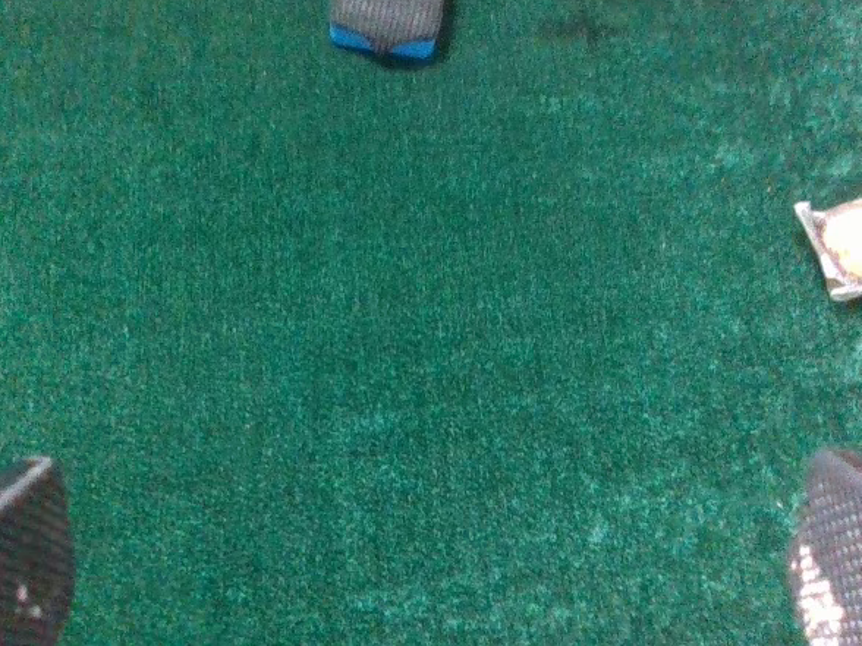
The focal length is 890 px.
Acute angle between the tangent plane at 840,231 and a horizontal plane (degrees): 15°
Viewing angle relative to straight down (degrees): 22°
